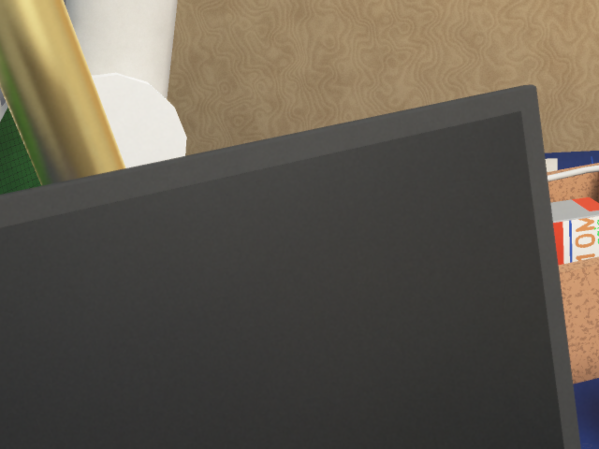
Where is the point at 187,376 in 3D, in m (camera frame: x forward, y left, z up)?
(0.263, 0.036, -0.050)

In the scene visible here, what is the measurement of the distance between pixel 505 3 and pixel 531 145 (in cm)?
73.5

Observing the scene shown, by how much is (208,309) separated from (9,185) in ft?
2.790

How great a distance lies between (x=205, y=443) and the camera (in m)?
0.268

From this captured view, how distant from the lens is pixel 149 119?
59.1cm

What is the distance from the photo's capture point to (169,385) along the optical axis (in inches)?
10.27

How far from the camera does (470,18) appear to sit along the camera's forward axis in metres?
1.001

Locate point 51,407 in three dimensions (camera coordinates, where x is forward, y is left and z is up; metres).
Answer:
(0.247, 0.076, -0.056)

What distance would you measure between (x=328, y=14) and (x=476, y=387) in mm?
817

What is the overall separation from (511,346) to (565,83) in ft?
2.481

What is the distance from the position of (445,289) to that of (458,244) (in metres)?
0.017

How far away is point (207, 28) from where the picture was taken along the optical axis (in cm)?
110.8

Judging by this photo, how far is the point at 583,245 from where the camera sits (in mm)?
500

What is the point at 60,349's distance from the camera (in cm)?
24.6

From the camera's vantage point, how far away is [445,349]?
302 mm

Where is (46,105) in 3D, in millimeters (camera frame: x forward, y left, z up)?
(426, 133, 63)

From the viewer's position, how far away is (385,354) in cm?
29.2

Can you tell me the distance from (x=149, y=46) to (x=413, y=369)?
0.386 m
